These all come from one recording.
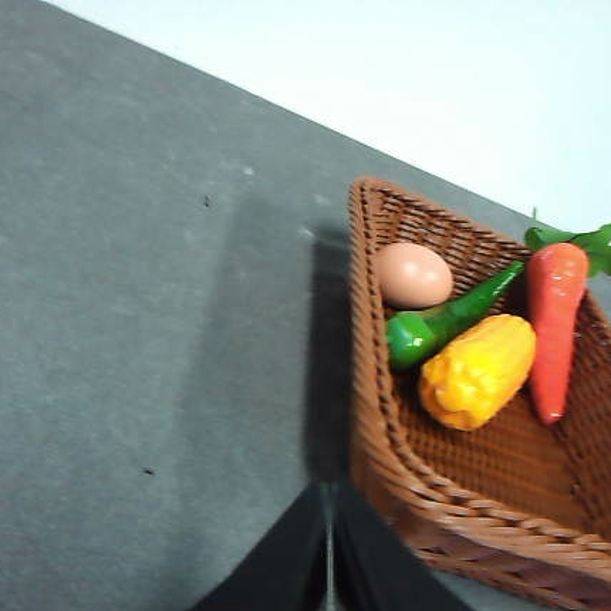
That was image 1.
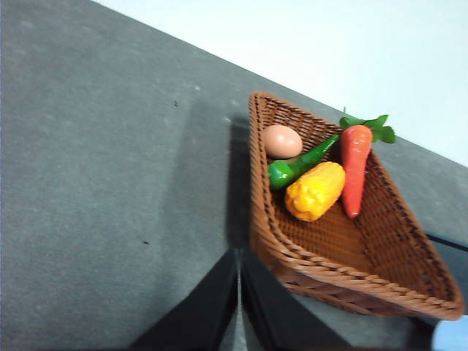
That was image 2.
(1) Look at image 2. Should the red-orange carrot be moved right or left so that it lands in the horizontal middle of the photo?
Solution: Left
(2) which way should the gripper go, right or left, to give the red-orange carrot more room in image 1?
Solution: Left
